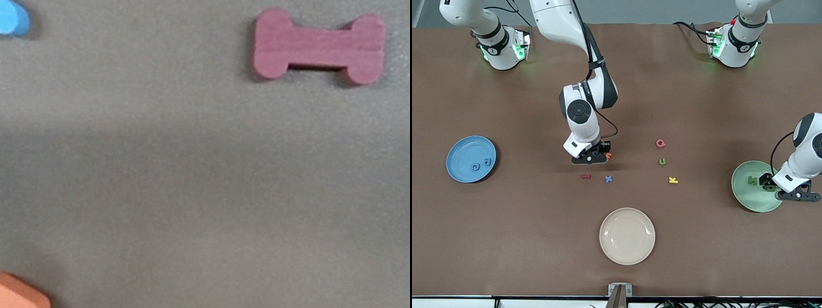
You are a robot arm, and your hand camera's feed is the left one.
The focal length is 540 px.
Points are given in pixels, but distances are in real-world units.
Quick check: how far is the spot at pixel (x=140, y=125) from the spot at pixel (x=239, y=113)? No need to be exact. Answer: about 3 cm
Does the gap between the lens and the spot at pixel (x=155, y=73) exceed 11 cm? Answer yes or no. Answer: yes
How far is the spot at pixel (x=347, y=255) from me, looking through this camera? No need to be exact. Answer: about 15 cm
